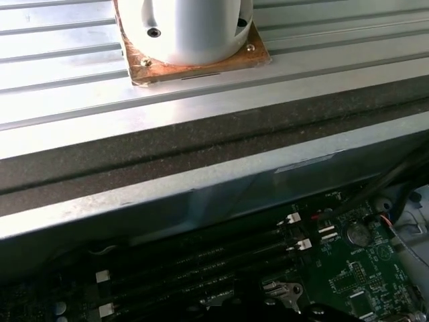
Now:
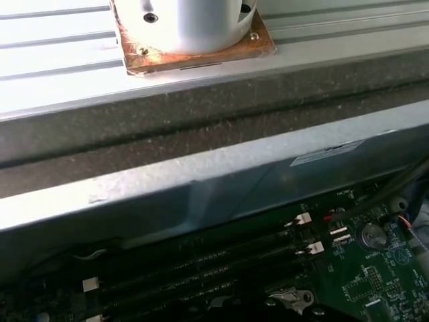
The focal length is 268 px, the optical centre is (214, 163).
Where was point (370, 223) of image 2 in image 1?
[355, 222]
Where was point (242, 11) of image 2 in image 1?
[239, 25]
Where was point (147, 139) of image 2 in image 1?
[160, 159]
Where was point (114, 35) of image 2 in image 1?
[119, 47]
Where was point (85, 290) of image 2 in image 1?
[98, 281]
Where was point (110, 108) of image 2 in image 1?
[134, 137]
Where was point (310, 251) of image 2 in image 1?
[299, 248]
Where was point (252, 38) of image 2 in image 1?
[248, 49]
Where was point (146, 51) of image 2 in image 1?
[149, 63]
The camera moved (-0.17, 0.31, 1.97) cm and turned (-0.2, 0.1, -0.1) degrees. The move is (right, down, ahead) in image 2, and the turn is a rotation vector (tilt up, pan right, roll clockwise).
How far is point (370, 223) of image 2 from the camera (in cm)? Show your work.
Match in image 1: (355, 222)
Lens distortion: small
With the camera's turn undone = (355, 222) rotated by (0.2, -0.1, 0.1) degrees = (354, 221)
Shift in x = 354 - 370 = -16 px
Pixels from centre = 354 - 214 = 140 px
Depth = (focal length × move right - pixels from centre × move ahead) / shift = (268 × (-0.17) - 140 × 1.97) / (-16) = (-45.56 - 275.8) / (-16) = -321.36 / (-16) = 20.1 cm
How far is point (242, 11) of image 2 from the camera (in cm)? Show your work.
Match in image 1: (239, 25)
Lens distortion: small
With the camera's turn undone = (239, 25) rotated by (0.2, -0.1, 0.1) degrees = (239, 24)
Shift in y = 24 - 11 = 13 px
Pixels from centre = 24 - 163 = -139 px
Depth = (focal length × move down - pixels from centre × move ahead) / shift = (268 × 0.31 - (-139) × 1.97) / 13 = (83.08 - (-273.83)) / 13 = 356.91 / 13 = 27.5 cm
